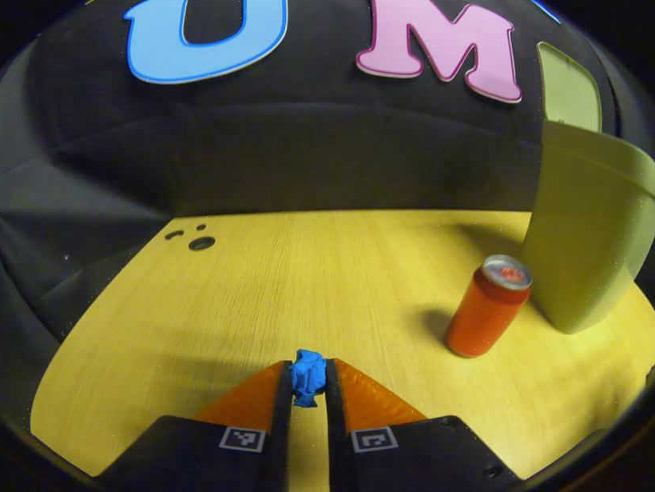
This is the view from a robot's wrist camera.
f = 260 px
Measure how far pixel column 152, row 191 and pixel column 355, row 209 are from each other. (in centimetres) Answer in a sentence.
Pixel column 152, row 191 and pixel column 355, row 209 sit about 45.6 centimetres from each other.
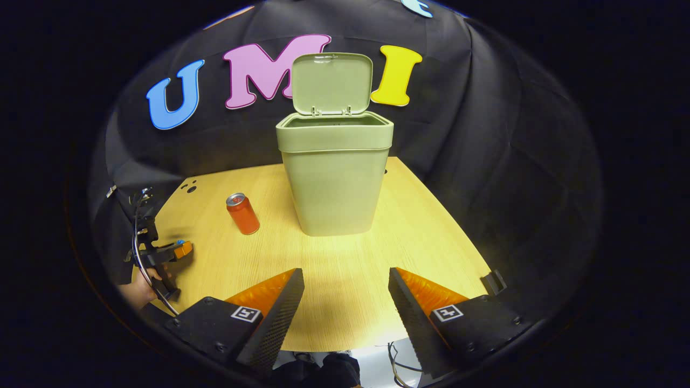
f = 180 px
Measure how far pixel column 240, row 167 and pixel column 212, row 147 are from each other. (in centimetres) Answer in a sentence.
Pixel column 240, row 167 and pixel column 212, row 147 sit about 18.3 centimetres from each other.
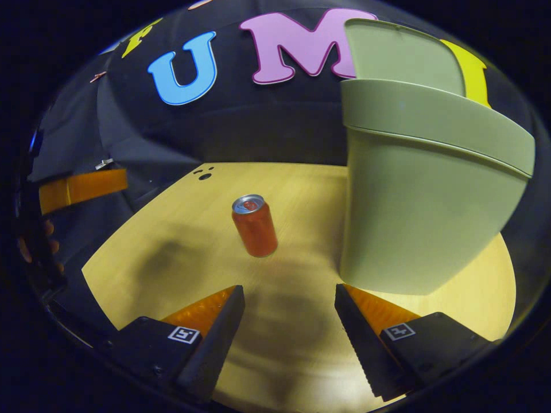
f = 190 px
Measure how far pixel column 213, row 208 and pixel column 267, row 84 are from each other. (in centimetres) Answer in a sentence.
Pixel column 213, row 208 and pixel column 267, row 84 sit about 42.5 centimetres from each other.
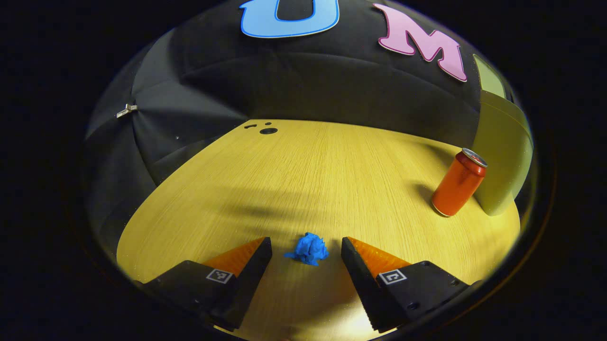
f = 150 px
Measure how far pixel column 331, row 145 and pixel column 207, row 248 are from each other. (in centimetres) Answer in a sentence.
Pixel column 331, row 145 and pixel column 207, row 248 sit about 33.8 centimetres from each other.
